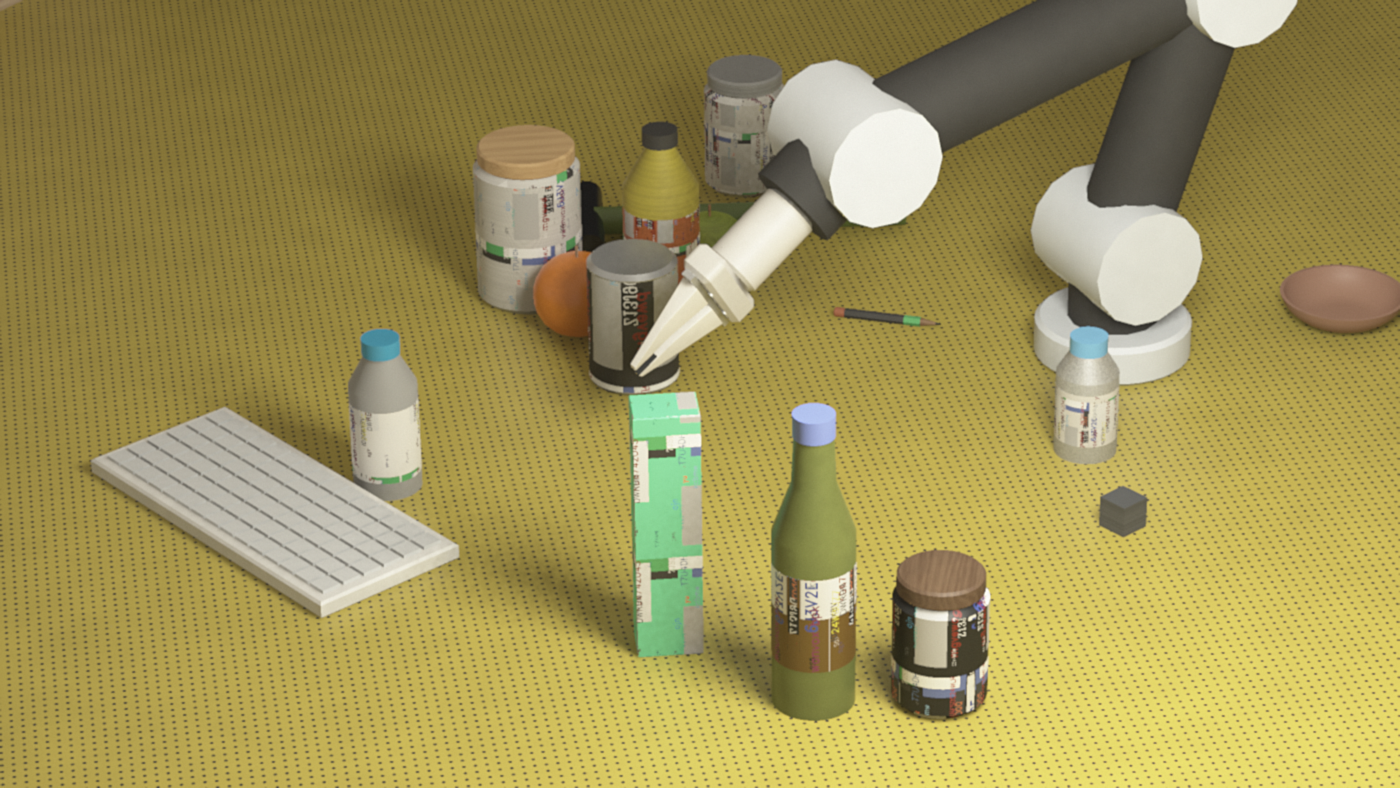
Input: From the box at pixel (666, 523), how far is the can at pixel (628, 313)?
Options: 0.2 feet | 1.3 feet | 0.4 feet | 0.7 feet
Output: 1.3 feet
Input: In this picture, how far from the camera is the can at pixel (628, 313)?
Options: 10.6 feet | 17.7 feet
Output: 10.6 feet
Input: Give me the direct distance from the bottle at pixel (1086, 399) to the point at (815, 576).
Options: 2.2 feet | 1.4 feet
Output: 1.4 feet
